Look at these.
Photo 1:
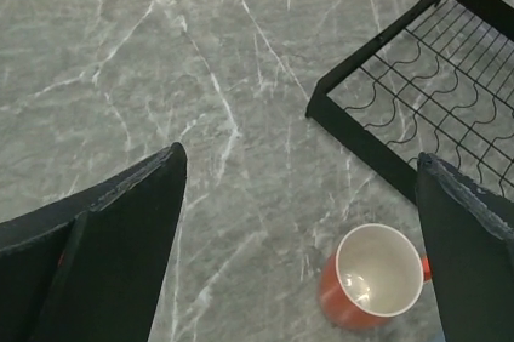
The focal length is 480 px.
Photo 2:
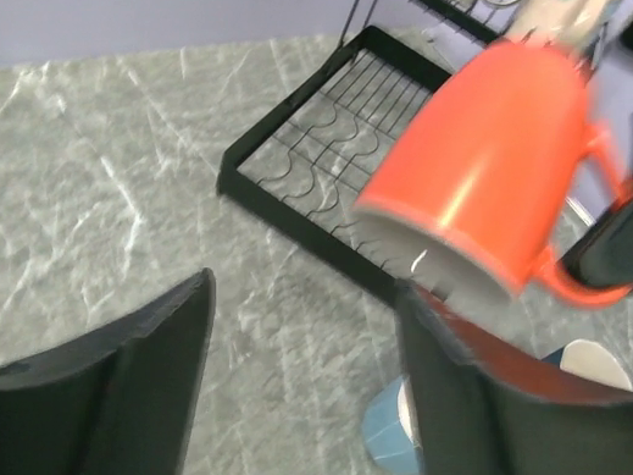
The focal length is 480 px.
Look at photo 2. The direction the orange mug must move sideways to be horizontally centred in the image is left.
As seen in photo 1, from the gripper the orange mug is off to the right.
